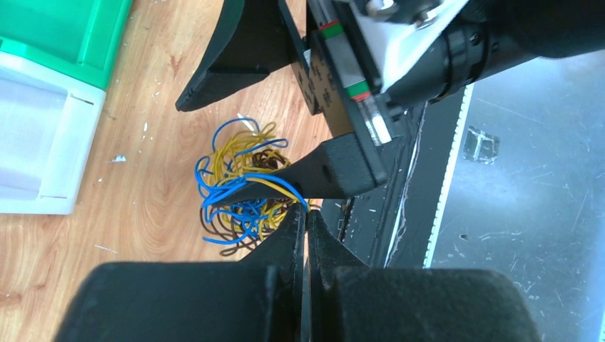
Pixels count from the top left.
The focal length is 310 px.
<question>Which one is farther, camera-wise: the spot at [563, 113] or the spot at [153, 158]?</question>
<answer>spot at [563, 113]</answer>
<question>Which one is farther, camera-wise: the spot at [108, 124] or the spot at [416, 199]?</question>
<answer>spot at [416, 199]</answer>
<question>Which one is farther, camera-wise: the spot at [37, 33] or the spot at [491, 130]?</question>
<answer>spot at [491, 130]</answer>
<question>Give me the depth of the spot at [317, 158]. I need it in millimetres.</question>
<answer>117</answer>
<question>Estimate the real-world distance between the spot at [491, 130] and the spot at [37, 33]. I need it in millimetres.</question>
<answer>549</answer>
